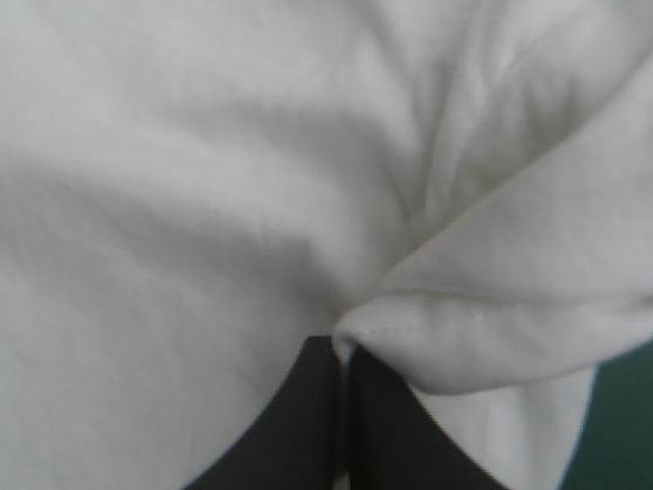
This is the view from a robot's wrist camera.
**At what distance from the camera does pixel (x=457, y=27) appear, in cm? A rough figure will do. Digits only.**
13

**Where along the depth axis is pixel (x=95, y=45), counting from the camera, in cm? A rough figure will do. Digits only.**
15

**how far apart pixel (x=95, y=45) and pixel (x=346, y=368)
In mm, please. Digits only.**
103

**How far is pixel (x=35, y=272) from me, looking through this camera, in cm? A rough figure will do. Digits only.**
16

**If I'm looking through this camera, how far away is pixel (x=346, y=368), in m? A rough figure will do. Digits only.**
0.11

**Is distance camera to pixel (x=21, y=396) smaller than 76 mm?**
No

